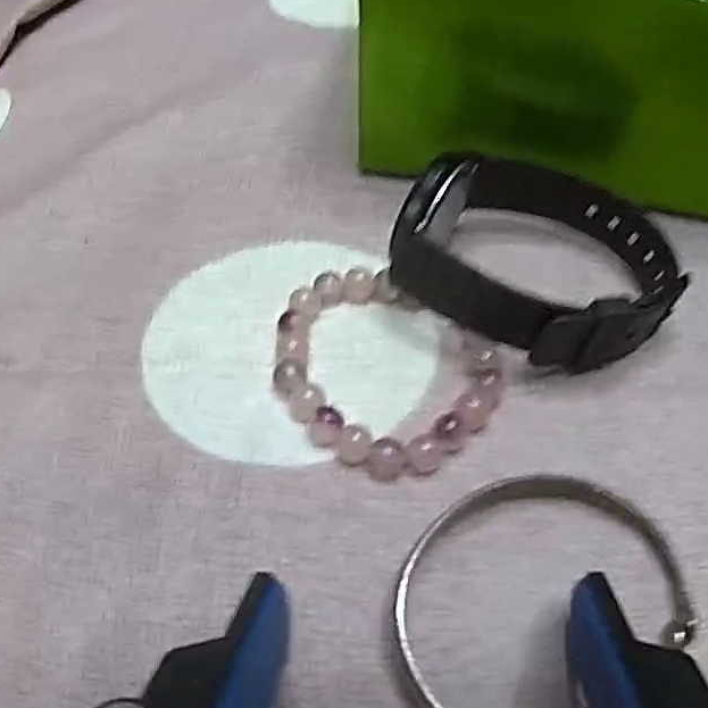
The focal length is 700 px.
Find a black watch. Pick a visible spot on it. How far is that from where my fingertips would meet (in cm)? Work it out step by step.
Where the fingertips would meet: at (423, 590), depth ≈ 13.1 cm
Black watch: at (573, 338), depth ≈ 15.3 cm
Forward = object depth - fingertip depth = 15.3 - 13.1 = 2.2 cm
Right of the fingertips ≈ 3.3 cm
Down from the fingertips ≈ -5.1 cm
Total distance = √(forward² + right² + down²) = √(2.2² + 3.3² + (-5.1)²) = 6.5 cm
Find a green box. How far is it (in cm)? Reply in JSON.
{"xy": [686, 44], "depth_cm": 15.3}
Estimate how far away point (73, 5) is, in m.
0.27
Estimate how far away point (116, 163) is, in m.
0.20
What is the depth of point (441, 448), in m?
0.15
